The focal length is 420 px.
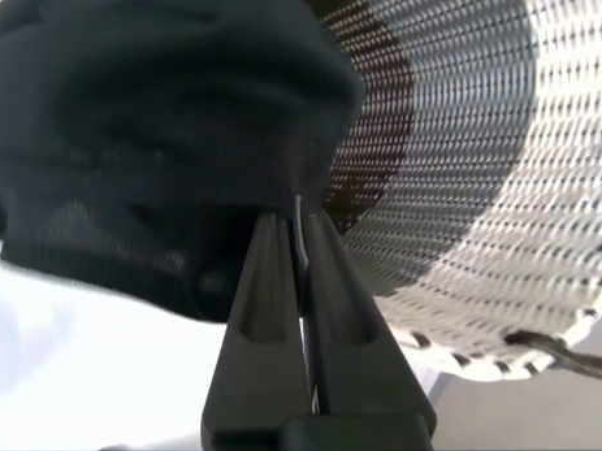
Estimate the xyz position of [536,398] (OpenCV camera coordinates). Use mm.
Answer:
(446, 330, 851)

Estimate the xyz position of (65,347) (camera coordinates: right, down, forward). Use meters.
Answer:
(-0.300, 0.156, 0.507)

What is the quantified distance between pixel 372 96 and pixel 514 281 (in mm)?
363

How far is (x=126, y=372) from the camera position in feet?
1.82

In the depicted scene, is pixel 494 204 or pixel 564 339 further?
pixel 494 204

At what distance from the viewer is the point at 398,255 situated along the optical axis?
45.9cm

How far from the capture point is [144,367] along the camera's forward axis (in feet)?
1.87

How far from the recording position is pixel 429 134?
23.02 inches

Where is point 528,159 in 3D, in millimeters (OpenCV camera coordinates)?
(245, -72, 485)

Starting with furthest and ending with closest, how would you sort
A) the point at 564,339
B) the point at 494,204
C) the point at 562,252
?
the point at 494,204
the point at 562,252
the point at 564,339

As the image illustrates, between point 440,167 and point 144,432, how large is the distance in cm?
54.4

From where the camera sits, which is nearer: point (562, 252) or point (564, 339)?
point (564, 339)

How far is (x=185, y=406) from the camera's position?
0.61m

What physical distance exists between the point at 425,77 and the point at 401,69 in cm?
3.5

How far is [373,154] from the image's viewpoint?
0.63 metres

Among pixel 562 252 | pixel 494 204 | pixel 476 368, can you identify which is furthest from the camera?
pixel 494 204

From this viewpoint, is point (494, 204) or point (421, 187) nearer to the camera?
point (494, 204)

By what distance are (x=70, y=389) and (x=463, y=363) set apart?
501 millimetres

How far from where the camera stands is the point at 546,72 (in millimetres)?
487

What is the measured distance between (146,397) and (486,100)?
596mm

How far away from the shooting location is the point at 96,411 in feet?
1.77

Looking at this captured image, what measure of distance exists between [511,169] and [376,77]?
22.9 centimetres

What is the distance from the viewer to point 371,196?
0.59 metres
